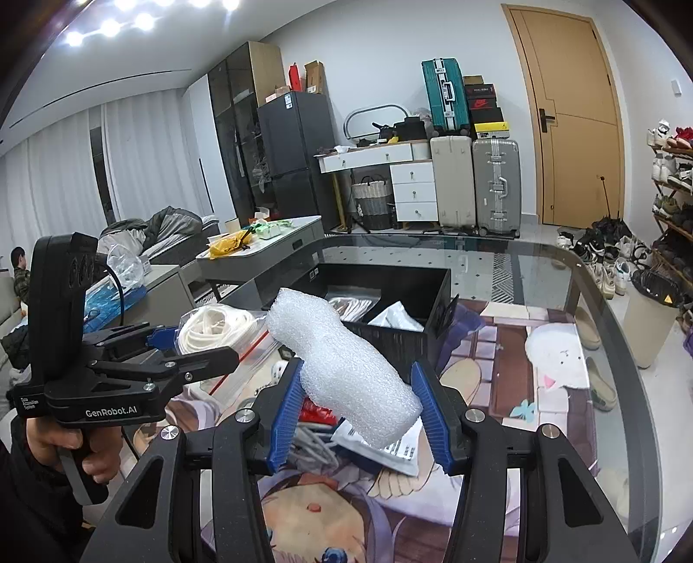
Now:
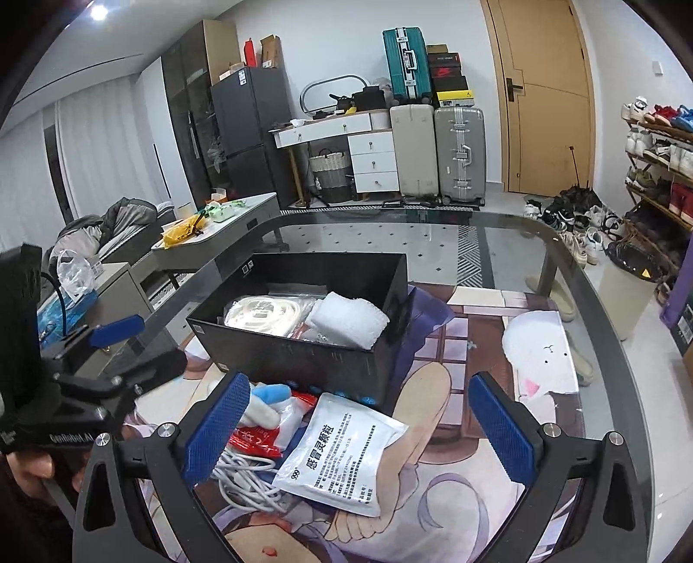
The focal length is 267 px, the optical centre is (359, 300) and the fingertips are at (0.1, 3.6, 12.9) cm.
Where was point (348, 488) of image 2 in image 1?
[395, 447]
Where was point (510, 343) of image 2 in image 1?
[532, 347]
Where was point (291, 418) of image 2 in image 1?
[347, 394]
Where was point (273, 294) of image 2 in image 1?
[332, 295]
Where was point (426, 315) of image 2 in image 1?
[462, 323]
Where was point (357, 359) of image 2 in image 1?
[414, 342]
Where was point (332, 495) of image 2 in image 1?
[381, 451]
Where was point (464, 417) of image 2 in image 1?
[491, 400]
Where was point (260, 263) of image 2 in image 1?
[325, 271]
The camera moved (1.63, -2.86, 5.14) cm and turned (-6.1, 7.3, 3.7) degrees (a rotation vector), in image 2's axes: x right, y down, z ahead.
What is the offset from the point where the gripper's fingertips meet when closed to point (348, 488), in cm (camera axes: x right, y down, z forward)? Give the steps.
In image 1: (395, 447)
Lens distortion: too large to triangulate
Depth by eye ≈ 13.4 cm
Right of the camera ≈ -0.7 cm
Down from the camera ≈ 11.6 cm
From the fingertips = (right, down, depth) − fingertips = (-0.7, 11.6, 13.4) − (0.1, 3.6, 12.9) = (-0.8, 8.0, 0.5) cm
Between the fingers? no
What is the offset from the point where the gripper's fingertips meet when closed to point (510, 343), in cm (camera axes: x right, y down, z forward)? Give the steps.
In image 1: (532, 347)
Lens distortion: large, but it has little effect on this depth
With the camera's turn undone = (532, 347) rotated by (6.1, -7.3, -3.7) degrees = (487, 307)
Parallax in y = 307 − 343 = -36 px
Pixels from centre = 307 − 300 = 7 px
Depth = (focal length × move down − pixels from centre × move ahead) / parallax = (267 × (-2.86) − 7 × 5.14) / (-36) = (-763.62 − 35.98) / (-36) = -799.6 / (-36) = 22.2 cm
Right of the camera ≈ 14.4 cm
Down from the camera ≈ 4.1 cm
From the fingertips = (right, down, depth) − fingertips = (14.4, 4.1, 22.2) − (0.1, 3.6, 12.9) = (14.3, 0.5, 9.3) cm
Between the fingers? no
